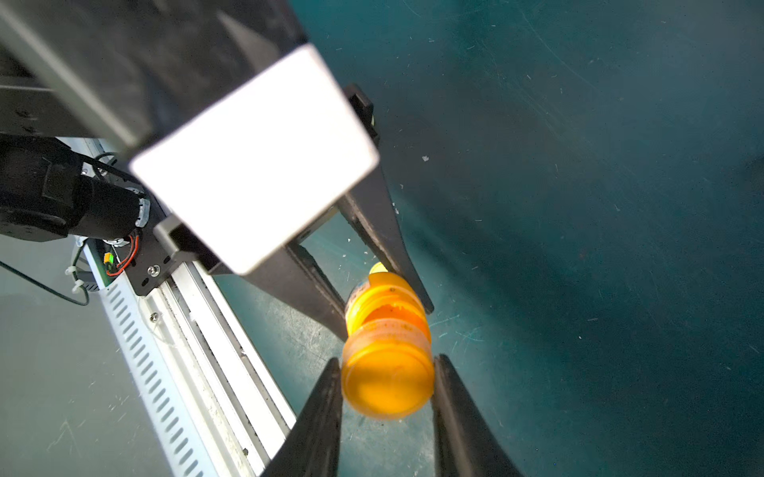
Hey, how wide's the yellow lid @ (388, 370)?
Somewhere near 3.0 cm.
